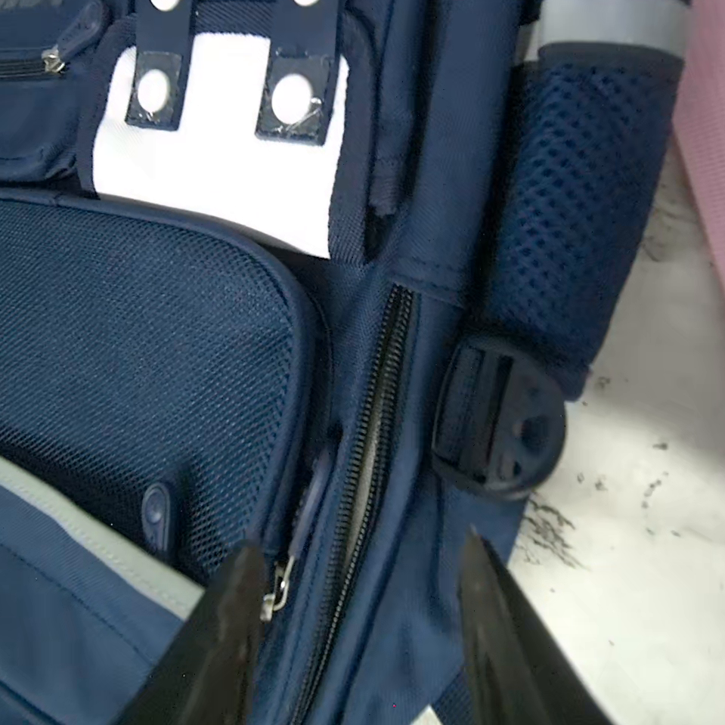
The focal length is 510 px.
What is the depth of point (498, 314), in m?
0.12
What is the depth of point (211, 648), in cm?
6.9
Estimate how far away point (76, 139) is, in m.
0.19
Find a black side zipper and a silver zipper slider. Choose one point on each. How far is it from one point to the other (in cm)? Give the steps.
Black side zipper: at (367, 475), depth: about 12.4 cm
Silver zipper slider: at (281, 585), depth: about 13.0 cm
Difference across the image: about 3.6 cm
Depth difference = 13.0 - 12.4 = 0.6 cm
Total distance = sqrt(difference across the image^2 + depth difference^2) = sqrt(3.6^2 + 0.6^2) = 3.6 cm
